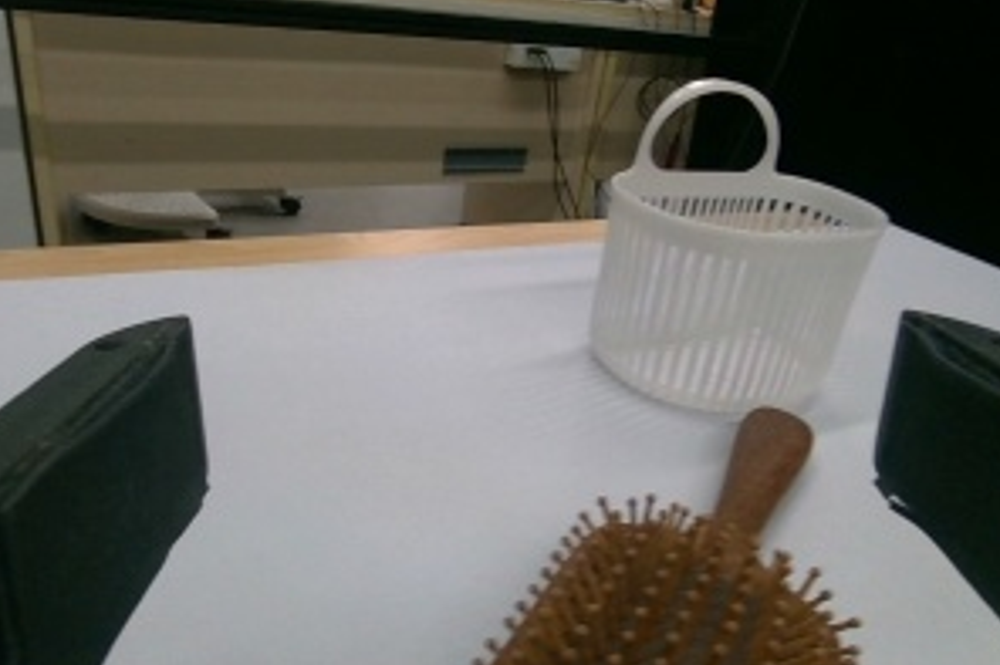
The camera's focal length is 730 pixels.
Q: The wooden hairbrush at column 663, row 619 would vanish from the frame earliest under a pan in which direction, right or left?
A: Left
Q: Suppose a radar at the camera lens pinged once. Would the echo off the wooden hairbrush at column 663, row 619 arrive after the echo off the brown handle at column 768, row 447?
A: No
Q: If the image were mirrored left to right before planning, on which side, left or right, would the basket at column 738, row 248 appear?
A: Left
Q: If the gripper is at the image centre, which way, left or right, must it move in the image to reach the wooden hairbrush at column 663, row 619?
A: Right
Q: If I pad the canvas so the brown handle at column 768, row 447 ends up centred, which side needs the extra padding, left or right?
A: Right
